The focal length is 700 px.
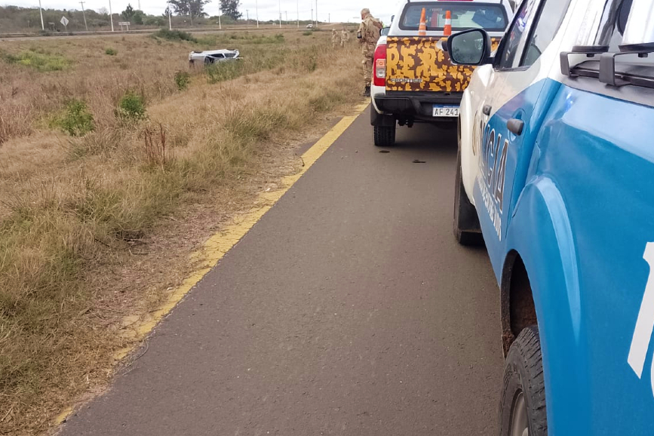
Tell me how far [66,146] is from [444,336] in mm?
6297

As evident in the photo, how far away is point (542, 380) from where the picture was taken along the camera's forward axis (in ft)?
5.73

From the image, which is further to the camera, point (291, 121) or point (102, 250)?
point (291, 121)

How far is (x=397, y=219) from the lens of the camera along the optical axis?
5.62 metres

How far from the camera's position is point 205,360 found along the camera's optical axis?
3462 millimetres

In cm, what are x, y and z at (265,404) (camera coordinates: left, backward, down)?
(26, -308, 81)

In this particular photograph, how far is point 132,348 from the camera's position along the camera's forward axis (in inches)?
142

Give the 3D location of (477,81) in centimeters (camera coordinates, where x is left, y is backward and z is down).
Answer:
(-91, -421, -83)

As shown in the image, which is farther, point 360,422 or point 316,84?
point 316,84

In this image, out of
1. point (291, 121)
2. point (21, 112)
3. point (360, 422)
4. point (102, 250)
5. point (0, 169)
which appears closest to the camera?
point (360, 422)

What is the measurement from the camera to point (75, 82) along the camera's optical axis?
21.5m

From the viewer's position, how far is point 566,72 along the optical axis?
2106mm

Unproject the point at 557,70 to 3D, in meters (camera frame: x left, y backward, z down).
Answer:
(-0.75, -2.23, -0.48)

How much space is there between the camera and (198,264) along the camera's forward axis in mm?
4720

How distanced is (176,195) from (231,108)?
3835 mm

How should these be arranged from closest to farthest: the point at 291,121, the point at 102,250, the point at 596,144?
the point at 596,144 < the point at 102,250 < the point at 291,121

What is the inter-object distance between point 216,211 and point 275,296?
194 cm

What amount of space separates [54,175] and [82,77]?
19.7 meters

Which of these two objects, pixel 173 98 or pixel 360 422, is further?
pixel 173 98

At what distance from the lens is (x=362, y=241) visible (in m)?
5.09

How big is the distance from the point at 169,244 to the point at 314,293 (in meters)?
1.42

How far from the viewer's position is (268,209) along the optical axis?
5959 millimetres

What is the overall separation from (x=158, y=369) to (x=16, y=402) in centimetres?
60
